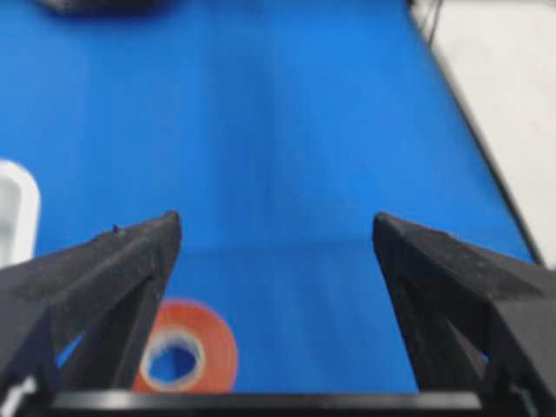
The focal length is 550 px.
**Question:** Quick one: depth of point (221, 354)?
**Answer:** Estimated at 12.3 inches.

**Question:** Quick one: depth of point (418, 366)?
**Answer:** Estimated at 5.1 inches.

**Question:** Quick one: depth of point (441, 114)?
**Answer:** Estimated at 20.8 inches.

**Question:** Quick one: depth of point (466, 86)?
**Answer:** Estimated at 22.0 inches.

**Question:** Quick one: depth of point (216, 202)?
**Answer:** Estimated at 17.1 inches.

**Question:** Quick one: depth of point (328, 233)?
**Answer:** Estimated at 16.8 inches.

